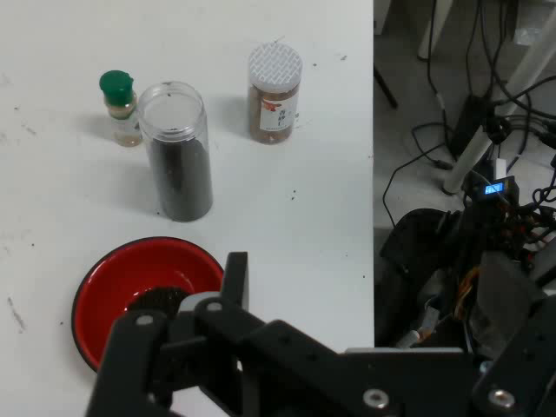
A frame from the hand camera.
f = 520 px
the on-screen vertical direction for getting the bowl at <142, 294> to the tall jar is up
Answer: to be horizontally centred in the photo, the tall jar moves right.
